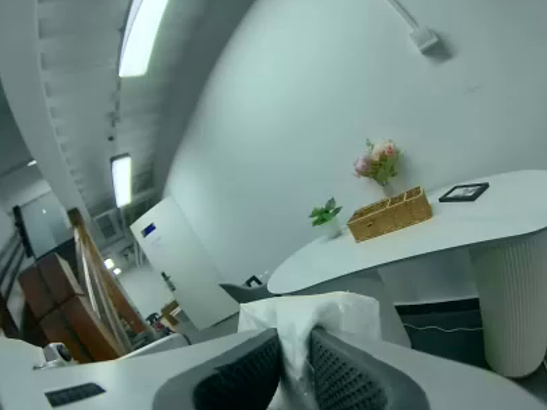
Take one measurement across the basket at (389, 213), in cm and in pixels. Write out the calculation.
Real size ≈ 31.4 cm
Edges: (350, 230), (427, 200)
Size in the image = √((427 - 350)² + (230 - 200)²) = 83 px
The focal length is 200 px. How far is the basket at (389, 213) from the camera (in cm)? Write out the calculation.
Depth = focal length × real size / size in the image = 200 × 31.4 / 83 = 75.7 cm
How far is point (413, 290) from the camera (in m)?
1.211
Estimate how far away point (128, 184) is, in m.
2.145
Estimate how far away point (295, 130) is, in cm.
115.9
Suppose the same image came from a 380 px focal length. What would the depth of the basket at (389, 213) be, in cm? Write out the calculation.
Depth = focal length × real size / size in the image = 380 × 31.4 / 83 = 143.8 cm
